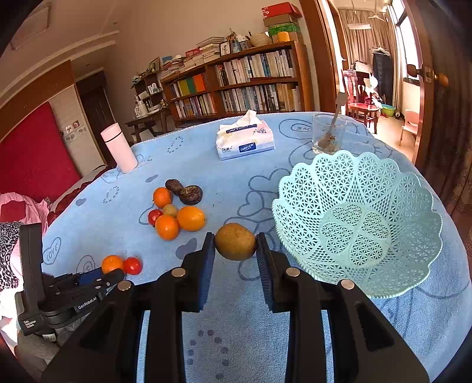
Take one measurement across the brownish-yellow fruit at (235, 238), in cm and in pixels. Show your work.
True size ≈ 2.6 cm
Endpoints: (235, 222), (235, 260)
Size in pixels = 260 - 222 = 38 px
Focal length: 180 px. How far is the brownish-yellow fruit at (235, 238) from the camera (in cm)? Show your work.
Depth = focal length * true size / size in pixels = 180 * 2.6 / 38 = 12.3 cm
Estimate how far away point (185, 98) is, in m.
1.785
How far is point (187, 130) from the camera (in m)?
0.560
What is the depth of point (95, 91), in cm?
325.8
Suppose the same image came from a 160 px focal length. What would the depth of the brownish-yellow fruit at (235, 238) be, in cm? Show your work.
Depth = focal length * true size / size in pixels = 160 * 2.6 / 38 = 10.9 cm
